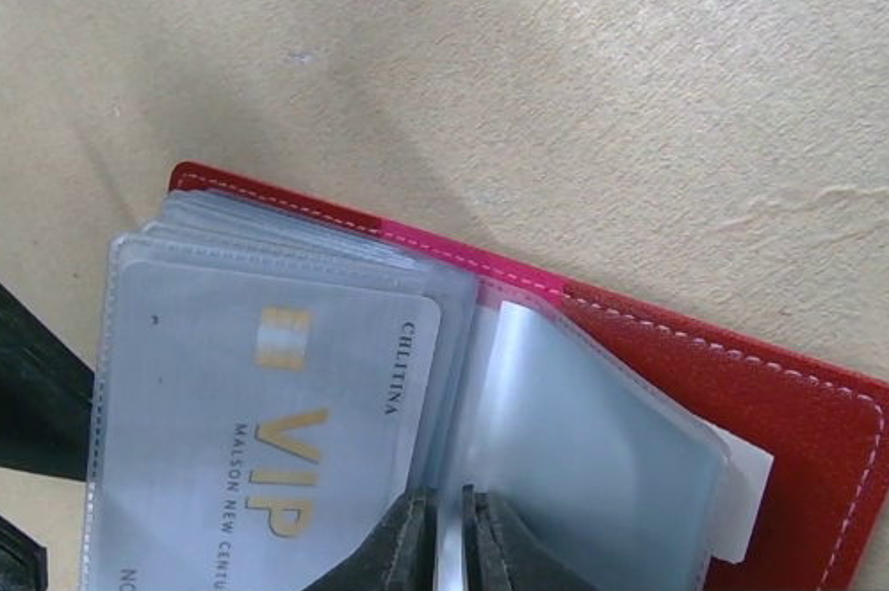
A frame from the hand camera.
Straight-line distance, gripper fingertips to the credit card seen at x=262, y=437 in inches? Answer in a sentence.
The credit card seen at x=262, y=437 sits 1.5 in from the gripper's fingertips.
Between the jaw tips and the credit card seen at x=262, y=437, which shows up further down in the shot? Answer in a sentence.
In the shot, the jaw tips appear further down.
